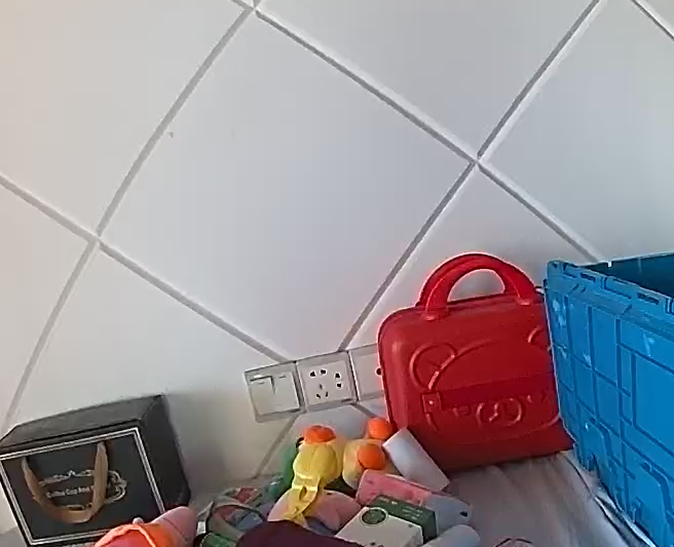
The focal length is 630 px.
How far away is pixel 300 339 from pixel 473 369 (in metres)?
0.282

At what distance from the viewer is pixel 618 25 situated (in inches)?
36.92

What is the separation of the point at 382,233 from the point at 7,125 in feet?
2.063

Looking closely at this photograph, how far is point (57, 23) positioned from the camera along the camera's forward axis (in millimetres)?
883

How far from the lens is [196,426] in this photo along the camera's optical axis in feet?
3.215

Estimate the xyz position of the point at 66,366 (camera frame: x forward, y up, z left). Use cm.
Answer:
(95.2, -13.3, 44.2)

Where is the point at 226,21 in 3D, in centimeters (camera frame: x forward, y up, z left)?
(90.4, 38.9, 17.5)

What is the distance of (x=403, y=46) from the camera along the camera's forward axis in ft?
3.041

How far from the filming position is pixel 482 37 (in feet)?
3.053

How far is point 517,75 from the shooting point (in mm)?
942

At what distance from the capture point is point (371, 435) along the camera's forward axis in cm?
86.9

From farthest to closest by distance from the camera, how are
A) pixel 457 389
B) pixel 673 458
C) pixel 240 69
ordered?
pixel 240 69 > pixel 457 389 > pixel 673 458

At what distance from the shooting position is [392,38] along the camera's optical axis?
923 mm

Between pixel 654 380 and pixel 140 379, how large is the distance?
0.766m

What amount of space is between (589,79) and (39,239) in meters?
0.907

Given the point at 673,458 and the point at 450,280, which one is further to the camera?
the point at 450,280

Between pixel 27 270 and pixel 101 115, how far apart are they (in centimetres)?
26.5

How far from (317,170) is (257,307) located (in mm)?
225

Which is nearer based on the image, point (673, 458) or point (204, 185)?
point (673, 458)

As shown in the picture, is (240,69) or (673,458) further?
(240,69)

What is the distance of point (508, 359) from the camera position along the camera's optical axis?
0.819 m

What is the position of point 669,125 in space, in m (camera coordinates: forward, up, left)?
(0.964, 0.278, -0.555)

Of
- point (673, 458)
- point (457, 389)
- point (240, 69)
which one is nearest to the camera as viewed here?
point (673, 458)
